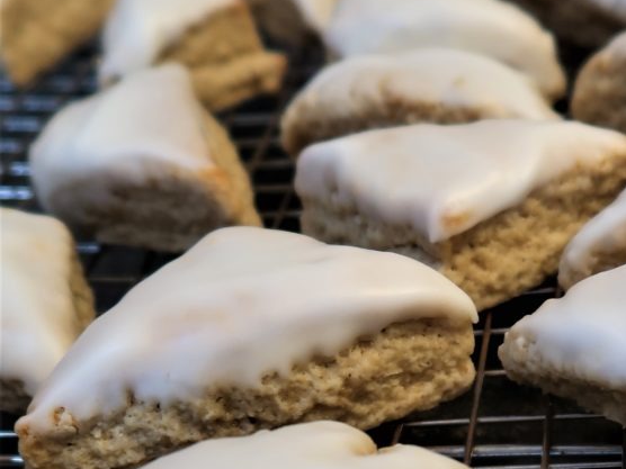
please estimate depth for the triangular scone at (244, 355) Around 30.5 cm
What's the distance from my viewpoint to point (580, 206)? Around 35.5 cm
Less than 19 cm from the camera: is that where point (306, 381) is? No
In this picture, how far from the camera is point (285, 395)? Around 31.1 cm
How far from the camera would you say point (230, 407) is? Around 31.0 cm
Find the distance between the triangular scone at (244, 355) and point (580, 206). Around 8.8 cm
